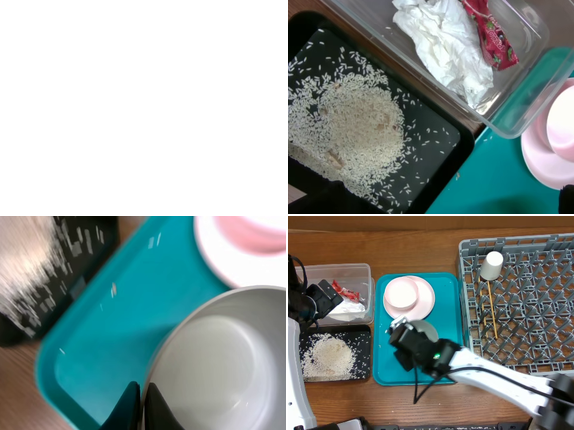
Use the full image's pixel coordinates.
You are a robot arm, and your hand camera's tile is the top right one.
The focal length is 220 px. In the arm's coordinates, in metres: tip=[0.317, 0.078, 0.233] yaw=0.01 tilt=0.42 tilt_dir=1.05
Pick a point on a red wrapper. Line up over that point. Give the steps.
Red wrapper: at (491, 32)
Going straight down, the gripper lands at: (417, 121)
Offset right in the image ≈ 0.089 m
Offset up in the image ≈ 0.121 m
Image right, in the arm's axes = (cos(yaw), sin(yaw)) = (cos(0.01), sin(0.01)) = (1.000, 0.010)
Image up, in the arm's axes = (-sin(yaw), cos(yaw)) = (-0.010, 1.000)
Move = offset right * image right + offset up * image up = 0.089 * (1.000, 0.010) + 0.121 * (-0.010, 1.000) = (0.088, 0.122) m
New position = tip + move = (0.317, 0.078) + (0.088, 0.122) = (0.405, 0.200) m
Distance to move = sqrt(0.088^2 + 0.122^2) = 0.150 m
Lined up before moving (within 0.02 m)? 0.150 >= 0.02, so no
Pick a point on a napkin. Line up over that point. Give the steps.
Napkin: at (439, 38)
Going straight down, the gripper lands at: (417, 121)
Offset right in the image ≈ 0.026 m
Offset up in the image ≈ 0.115 m
Image right, in the arm's axes = (cos(yaw), sin(yaw)) = (cos(0.01), sin(0.01)) = (1.000, 0.010)
Image up, in the arm's axes = (-sin(yaw), cos(yaw)) = (-0.010, 1.000)
Move = offset right * image right + offset up * image up = 0.026 * (1.000, 0.010) + 0.115 * (-0.010, 1.000) = (0.025, 0.115) m
New position = tip + move = (0.317, 0.078) + (0.025, 0.115) = (0.342, 0.193) m
Distance to move = sqrt(0.025^2 + 0.115^2) = 0.118 m
Lined up before moving (within 0.02 m)? 0.118 >= 0.02, so no
